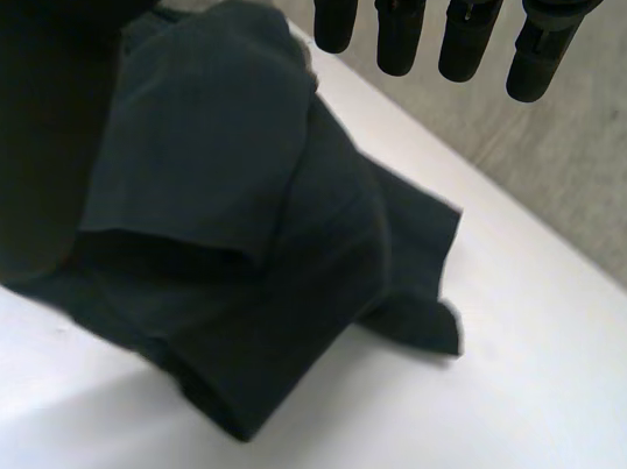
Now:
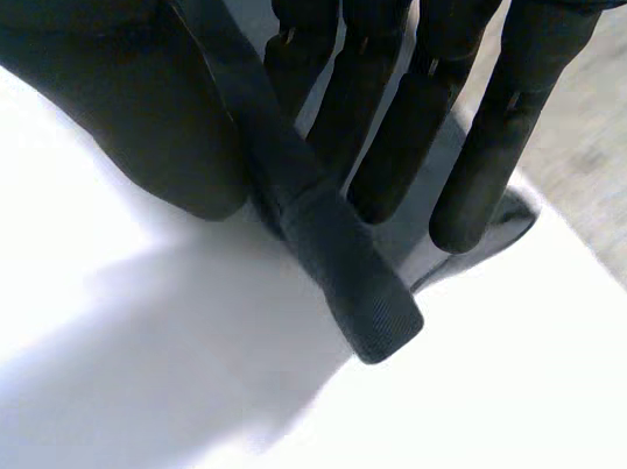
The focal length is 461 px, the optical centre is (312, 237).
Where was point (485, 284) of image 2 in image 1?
[567, 386]
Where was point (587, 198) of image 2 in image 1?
out of view
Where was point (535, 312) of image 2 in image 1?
[625, 408]
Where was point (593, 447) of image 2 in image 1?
out of view
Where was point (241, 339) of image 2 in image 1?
out of view
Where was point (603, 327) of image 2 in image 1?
out of view
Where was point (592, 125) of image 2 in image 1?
out of view
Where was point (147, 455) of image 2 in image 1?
out of view
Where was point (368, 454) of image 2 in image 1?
out of view
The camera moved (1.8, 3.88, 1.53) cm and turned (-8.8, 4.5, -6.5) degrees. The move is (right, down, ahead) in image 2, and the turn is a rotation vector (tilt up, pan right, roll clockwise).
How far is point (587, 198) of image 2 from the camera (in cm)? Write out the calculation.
In image 1: out of view, so can't triangulate
Depth: about 55.6 cm
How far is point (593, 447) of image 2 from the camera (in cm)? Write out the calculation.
In image 1: out of view, so can't triangulate
Depth: about 29.6 cm
